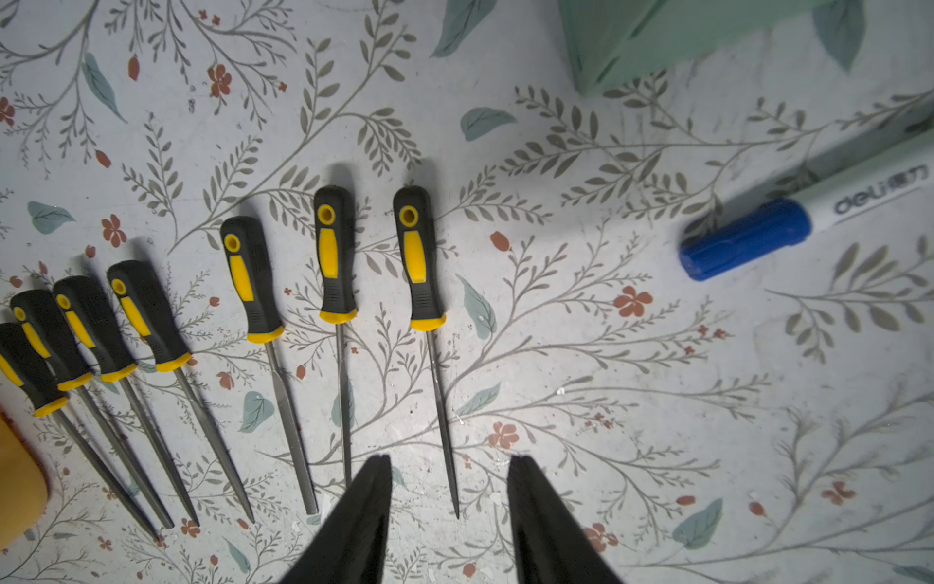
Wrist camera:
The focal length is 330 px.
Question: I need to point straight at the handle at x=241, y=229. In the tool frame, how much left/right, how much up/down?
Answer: Left by 10.7 cm / up by 3.8 cm

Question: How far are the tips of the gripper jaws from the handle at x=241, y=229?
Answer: Roughly 14.7 cm

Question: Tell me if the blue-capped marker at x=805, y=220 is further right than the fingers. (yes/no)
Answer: Yes

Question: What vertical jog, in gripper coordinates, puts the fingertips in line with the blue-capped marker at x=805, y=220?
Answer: Up by 5.5 cm

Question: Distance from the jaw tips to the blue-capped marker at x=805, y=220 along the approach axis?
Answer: Roughly 5.4 cm

